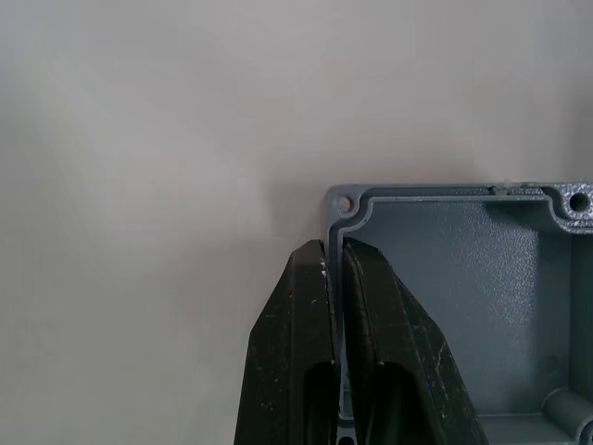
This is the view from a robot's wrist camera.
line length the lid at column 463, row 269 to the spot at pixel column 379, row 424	5.2 centimetres
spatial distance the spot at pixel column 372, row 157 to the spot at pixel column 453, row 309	4.8 centimetres
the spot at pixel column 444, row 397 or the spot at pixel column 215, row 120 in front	The spot at pixel column 444, row 397
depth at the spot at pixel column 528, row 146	11.4 centimetres
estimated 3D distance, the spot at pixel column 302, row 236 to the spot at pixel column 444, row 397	6.1 centimetres
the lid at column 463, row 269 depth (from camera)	9.7 centimetres
